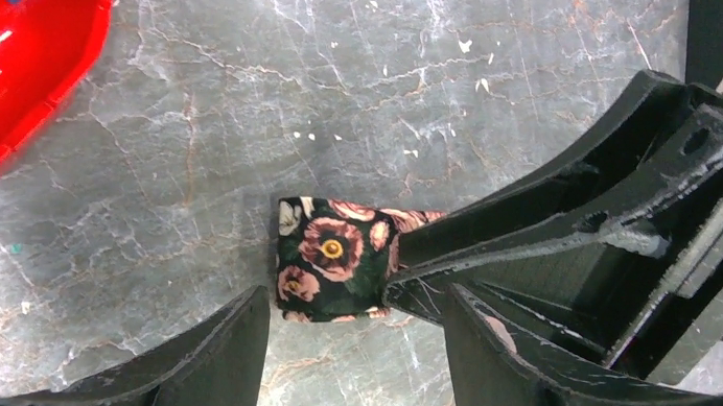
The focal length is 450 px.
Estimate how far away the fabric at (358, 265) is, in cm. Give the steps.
Physical span: about 4.0 cm
Edges: (356, 317), (362, 205)
Span in pixels = sqrt((362 - 356)^2 + (317 - 205)^2) = 112 px
Depth = focal length * physical span / span in pixels = 450 * 4.0 / 112 = 16.1 cm
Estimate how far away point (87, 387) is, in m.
0.070
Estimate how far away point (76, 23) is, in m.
0.127
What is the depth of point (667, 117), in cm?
15.4
